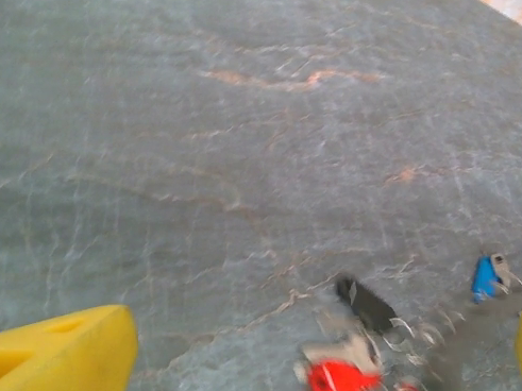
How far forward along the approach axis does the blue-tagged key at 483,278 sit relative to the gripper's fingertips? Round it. 8 inches.
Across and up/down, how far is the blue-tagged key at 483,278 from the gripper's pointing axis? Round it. 5 inches right; 6 inches down.
